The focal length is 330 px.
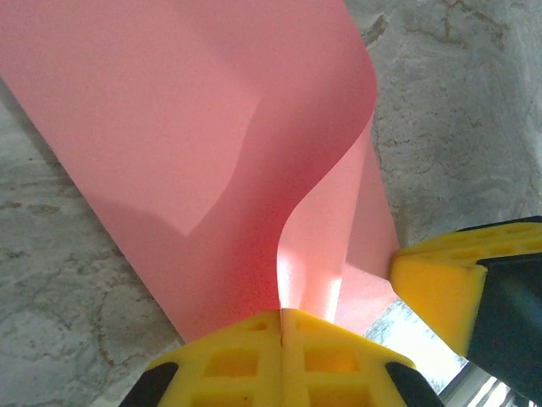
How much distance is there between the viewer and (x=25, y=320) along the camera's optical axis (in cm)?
7.4

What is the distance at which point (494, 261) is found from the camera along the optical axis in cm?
11.2

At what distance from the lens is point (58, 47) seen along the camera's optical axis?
0.228ft

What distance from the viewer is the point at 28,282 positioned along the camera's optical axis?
0.239ft

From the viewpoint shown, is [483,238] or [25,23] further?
[483,238]

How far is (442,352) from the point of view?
189mm

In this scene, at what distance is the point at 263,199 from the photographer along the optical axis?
0.345 feet

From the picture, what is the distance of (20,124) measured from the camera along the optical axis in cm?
6.8

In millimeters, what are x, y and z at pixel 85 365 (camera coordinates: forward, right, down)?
(82, -47, 40)

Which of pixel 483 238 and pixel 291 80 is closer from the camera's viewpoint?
pixel 291 80

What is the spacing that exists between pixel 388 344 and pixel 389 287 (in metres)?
0.031

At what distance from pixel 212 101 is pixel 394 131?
8.0 centimetres

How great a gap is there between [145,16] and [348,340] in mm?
88

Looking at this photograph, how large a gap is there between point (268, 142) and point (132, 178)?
4.2cm

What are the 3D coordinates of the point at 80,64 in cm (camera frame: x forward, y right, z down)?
(7.2, -4.3, -3.0)

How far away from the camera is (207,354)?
0.068 m

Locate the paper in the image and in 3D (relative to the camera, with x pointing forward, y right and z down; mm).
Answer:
[195,144], at (90, -22, -16)

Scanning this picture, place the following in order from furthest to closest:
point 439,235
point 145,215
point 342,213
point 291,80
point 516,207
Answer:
1. point 516,207
2. point 439,235
3. point 342,213
4. point 291,80
5. point 145,215
